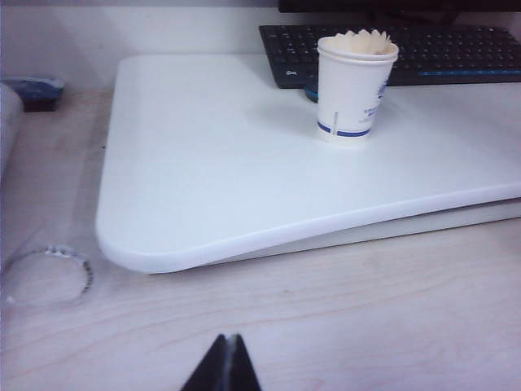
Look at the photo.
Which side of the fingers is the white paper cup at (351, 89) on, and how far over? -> Right 8.1 centimeters
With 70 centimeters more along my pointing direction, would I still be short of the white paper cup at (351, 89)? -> No
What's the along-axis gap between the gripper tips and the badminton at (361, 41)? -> 30.6 centimeters
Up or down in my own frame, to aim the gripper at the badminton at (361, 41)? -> Up
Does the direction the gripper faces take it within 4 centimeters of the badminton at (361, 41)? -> No
